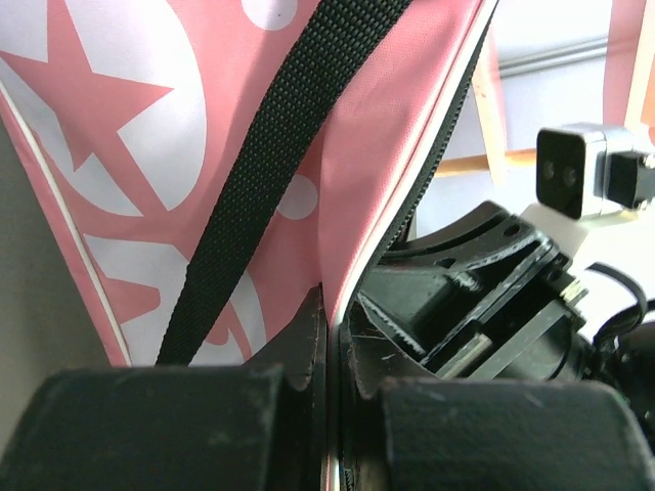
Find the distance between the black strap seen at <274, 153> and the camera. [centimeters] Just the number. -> 13.1
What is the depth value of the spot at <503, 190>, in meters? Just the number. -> 0.845
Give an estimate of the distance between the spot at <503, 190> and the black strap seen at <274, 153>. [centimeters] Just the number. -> 81.3
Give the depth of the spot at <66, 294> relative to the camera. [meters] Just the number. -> 0.237
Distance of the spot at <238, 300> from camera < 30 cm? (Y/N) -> Y
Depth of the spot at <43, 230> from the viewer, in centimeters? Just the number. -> 22.7
